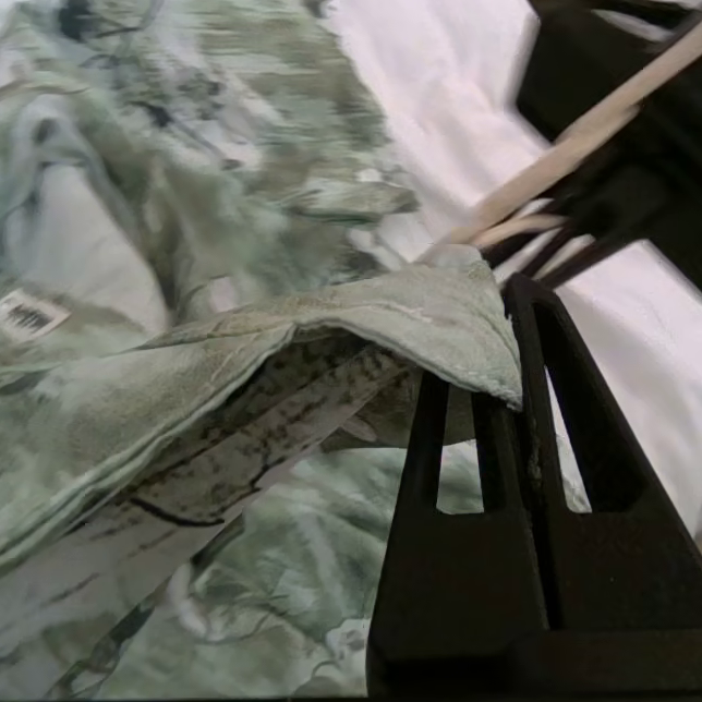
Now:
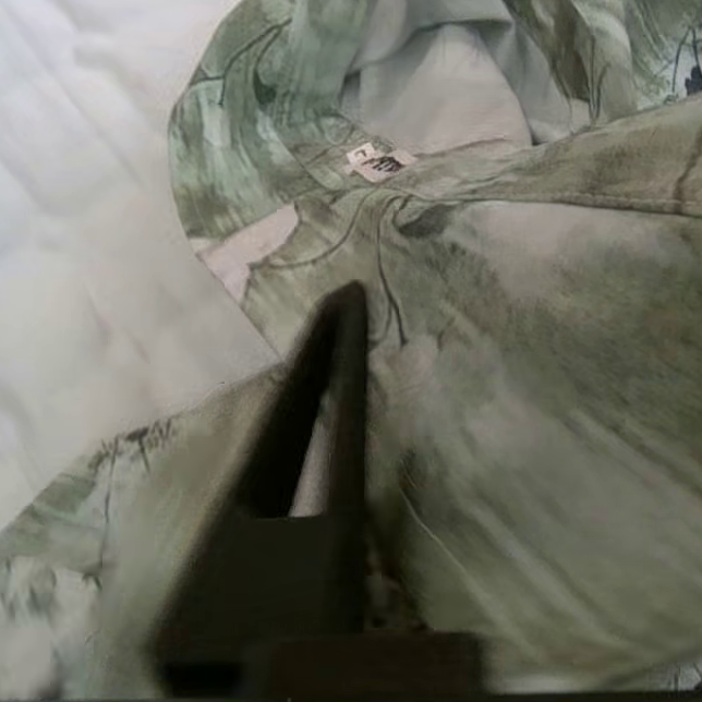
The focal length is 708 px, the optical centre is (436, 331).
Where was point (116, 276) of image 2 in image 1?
out of view
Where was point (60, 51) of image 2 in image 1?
out of view
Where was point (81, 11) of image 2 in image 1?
out of view
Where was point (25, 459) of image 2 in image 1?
out of view
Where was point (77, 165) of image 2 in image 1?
out of view
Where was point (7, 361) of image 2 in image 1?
out of view
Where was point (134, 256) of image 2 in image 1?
out of view
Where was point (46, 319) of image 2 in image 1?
out of view
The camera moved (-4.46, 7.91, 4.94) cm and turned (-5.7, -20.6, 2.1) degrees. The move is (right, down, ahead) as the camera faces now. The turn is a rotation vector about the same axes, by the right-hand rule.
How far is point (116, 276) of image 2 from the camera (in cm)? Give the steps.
In image 1: out of view, so can't triangulate
Estimated depth ≈ 32.3 cm
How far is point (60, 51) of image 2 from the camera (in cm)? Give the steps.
In image 1: out of view, so can't triangulate
Estimated depth ≈ 33.4 cm
